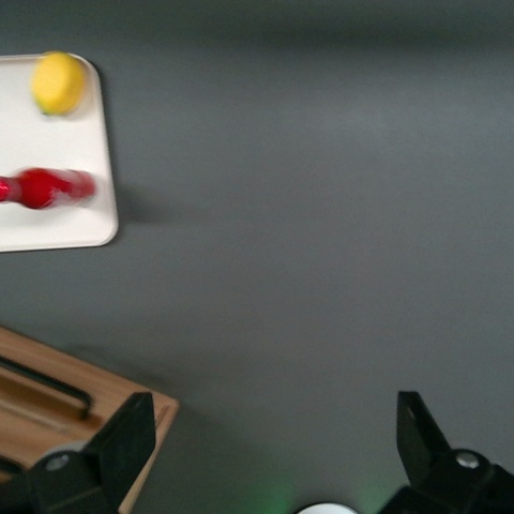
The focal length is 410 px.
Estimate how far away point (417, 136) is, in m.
0.60
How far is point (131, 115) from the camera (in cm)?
57.5
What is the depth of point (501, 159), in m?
0.62
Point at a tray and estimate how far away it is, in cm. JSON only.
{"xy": [14, 220], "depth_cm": 58.8}
